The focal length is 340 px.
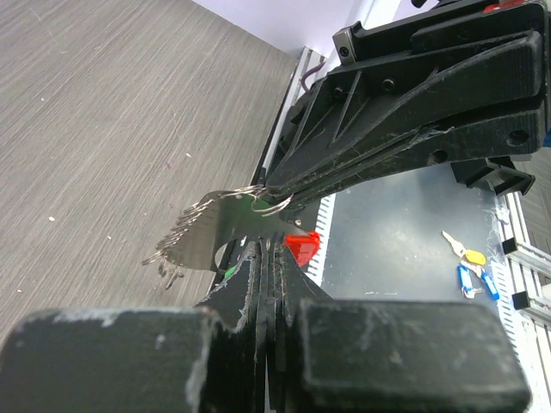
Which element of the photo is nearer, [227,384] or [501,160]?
[227,384]

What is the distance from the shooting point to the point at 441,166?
27.94 inches

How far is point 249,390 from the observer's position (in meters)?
0.068

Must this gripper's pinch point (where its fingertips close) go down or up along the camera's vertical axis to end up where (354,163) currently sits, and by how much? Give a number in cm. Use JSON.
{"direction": "up", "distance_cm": 3.9}

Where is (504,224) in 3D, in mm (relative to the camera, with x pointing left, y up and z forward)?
(-477, -33, 701)

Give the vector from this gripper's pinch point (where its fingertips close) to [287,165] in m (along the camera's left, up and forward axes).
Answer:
(-0.009, 0.040, 0.020)

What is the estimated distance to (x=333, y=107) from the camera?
18.8 centimetres

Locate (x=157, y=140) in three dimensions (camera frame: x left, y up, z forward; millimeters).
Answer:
(164, 94, 466)

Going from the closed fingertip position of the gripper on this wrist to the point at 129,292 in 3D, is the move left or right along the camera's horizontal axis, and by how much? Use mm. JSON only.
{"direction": "left", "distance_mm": 154}

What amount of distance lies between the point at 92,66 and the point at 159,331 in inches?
22.01

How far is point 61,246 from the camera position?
354 mm

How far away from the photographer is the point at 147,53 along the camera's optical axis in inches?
21.14

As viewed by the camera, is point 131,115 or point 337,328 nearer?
point 337,328

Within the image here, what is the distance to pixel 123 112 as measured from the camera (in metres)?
0.466

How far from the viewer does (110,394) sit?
29mm

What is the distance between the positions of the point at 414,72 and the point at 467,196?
2.077 feet

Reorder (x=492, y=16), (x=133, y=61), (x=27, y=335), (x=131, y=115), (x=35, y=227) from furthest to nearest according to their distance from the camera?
(x=133, y=61)
(x=131, y=115)
(x=35, y=227)
(x=492, y=16)
(x=27, y=335)

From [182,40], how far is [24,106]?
282mm

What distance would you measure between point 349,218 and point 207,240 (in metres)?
0.376

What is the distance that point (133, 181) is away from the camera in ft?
1.387

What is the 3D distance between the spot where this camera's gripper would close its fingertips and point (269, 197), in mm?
28

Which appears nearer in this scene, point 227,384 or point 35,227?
point 227,384

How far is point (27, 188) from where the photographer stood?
369 millimetres

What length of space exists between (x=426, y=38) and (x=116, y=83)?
1.513ft

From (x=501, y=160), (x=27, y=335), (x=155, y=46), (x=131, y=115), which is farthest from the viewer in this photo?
(x=501, y=160)

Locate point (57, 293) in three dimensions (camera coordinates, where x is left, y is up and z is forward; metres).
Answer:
(0.218, -0.085, 0.333)

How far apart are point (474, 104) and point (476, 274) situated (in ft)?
1.791
